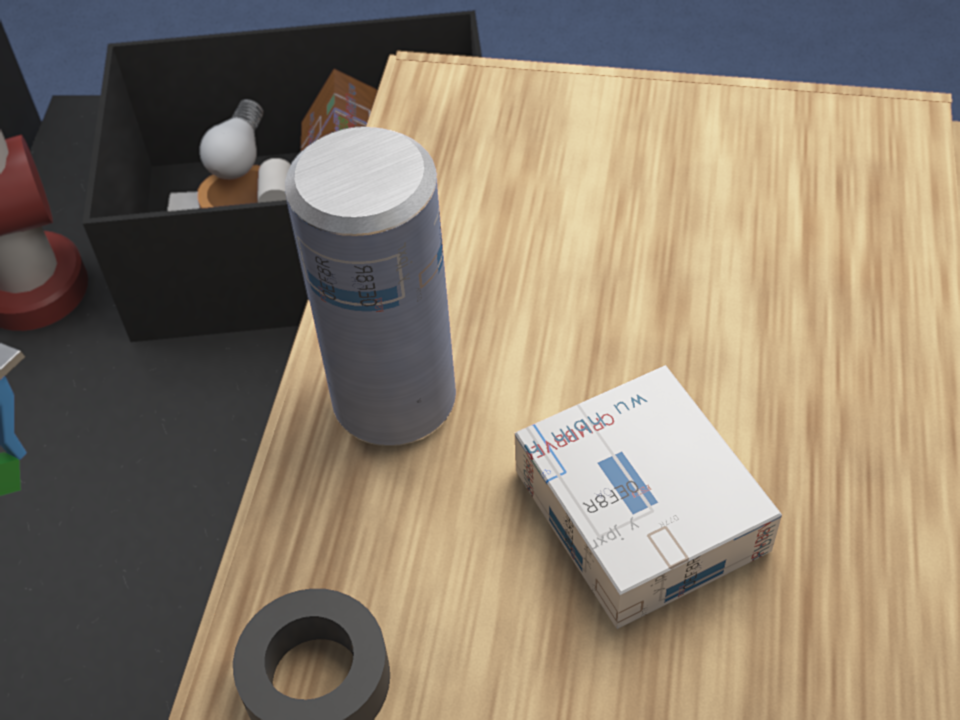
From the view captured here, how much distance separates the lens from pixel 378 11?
9.746 feet

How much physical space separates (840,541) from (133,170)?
1026 millimetres

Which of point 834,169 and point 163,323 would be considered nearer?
point 834,169

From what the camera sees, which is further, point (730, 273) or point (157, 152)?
point (157, 152)

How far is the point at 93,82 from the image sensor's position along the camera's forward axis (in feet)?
9.353

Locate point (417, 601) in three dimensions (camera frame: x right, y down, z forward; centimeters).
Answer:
(-2.4, 9.2, 48.8)

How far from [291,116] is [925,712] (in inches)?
42.93

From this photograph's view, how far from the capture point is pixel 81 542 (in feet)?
3.744

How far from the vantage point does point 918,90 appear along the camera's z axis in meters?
2.725

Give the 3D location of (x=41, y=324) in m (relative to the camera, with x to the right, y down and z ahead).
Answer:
(-0.444, -0.036, 1.293)

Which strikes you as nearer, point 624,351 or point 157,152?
point 624,351

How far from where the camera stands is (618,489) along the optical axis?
0.482m

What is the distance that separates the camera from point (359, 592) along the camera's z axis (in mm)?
491

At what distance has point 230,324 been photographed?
50.28 inches

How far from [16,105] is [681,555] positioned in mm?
1270

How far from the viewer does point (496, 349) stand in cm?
56.3

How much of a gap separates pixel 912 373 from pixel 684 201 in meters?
0.138
